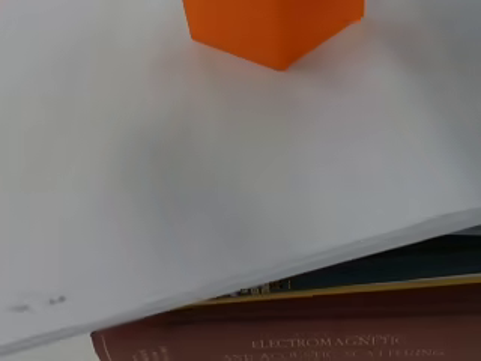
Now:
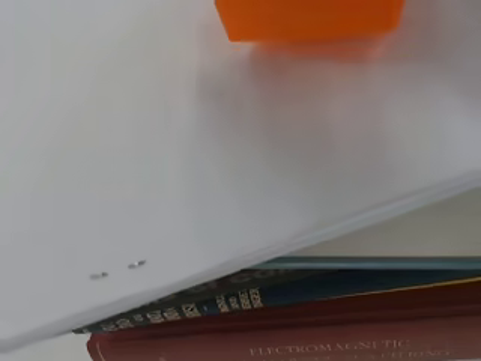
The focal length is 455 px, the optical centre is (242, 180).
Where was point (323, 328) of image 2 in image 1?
[323, 322]
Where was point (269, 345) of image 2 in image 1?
[270, 337]
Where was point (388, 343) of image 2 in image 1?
[386, 340]
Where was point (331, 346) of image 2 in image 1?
[331, 341]
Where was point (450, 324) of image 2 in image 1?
[445, 322]
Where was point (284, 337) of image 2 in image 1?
[284, 330]
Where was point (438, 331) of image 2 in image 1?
[434, 329]
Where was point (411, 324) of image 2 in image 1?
[408, 320]
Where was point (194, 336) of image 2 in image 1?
[195, 325]
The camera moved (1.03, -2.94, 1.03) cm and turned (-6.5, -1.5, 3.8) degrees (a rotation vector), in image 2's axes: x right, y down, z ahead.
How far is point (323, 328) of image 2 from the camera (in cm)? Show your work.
In image 1: (323, 322)
Lens distortion: small
With the camera's turn undone = (323, 322) rotated by (6.5, 1.5, -3.8) degrees = (340, 262)
Parallax in y = 262 − 328 = -66 px
Pixels from centre = 262 − 180 = 82 px
Depth = (focal length × move down − pixels from centre × move ahead) / parallax = (455 × (-2.94) − 82 × 1.03) / (-66) = (-1337.7 − 84.46) / (-66) = -1422.16 / (-66) = 21.5 cm
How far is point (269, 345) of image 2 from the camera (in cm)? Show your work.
In image 1: (270, 337)
Lens distortion: small
With the camera's turn undone = (270, 337) rotated by (6.5, 1.5, -3.8) degrees = (289, 279)
Parallax in y = 279 − 345 = -66 px
Pixels from centre = 279 − 180 = 99 px
Depth = (focal length × move down − pixels from centre × move ahead) / parallax = (455 × (-2.94) − 99 × 1.03) / (-66) = (-1337.7 − 101.97) / (-66) = -1439.67 / (-66) = 21.8 cm
